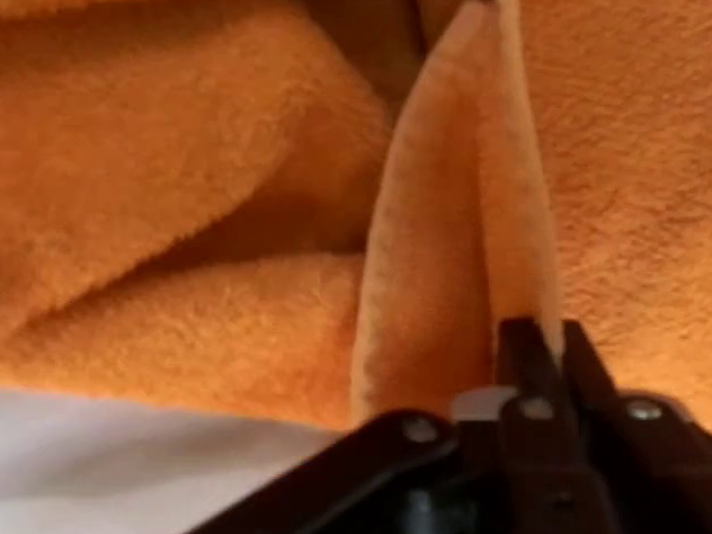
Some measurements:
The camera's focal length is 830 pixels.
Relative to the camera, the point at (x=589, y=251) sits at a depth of 17 centimetres.
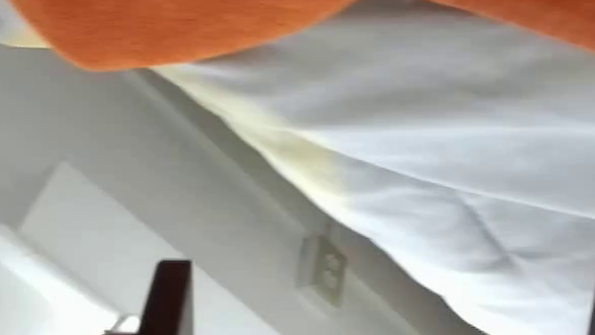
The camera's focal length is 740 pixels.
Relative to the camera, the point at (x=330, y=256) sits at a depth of 115 centimetres.
